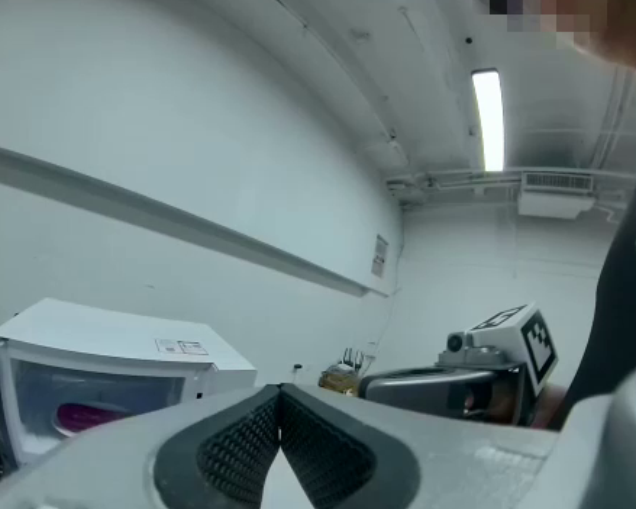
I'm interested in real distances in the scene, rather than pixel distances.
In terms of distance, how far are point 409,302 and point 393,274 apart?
1.702ft

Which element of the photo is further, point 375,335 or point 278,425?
point 375,335

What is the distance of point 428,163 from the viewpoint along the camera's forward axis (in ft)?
9.27

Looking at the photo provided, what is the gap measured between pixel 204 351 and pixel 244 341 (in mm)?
1417

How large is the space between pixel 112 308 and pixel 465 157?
3.83 metres

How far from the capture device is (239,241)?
1.57 meters

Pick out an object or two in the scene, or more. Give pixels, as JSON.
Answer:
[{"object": "purple eggplant", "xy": [90, 415]}]

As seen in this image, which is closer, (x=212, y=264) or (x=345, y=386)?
(x=212, y=264)

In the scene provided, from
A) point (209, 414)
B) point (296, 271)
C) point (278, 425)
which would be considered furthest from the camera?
point (296, 271)

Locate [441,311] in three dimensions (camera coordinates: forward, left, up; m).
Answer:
(3.060, -1.857, -0.806)

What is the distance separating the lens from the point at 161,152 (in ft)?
3.32

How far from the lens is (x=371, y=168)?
9.496 feet

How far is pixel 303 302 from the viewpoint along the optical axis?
2135mm

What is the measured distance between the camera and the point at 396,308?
3.53 m

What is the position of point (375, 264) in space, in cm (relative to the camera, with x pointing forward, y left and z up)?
(310.3, -82.3, -13.7)

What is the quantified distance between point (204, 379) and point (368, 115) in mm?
2636

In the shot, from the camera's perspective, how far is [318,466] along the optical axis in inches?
2.49

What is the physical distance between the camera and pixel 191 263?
4.249 ft
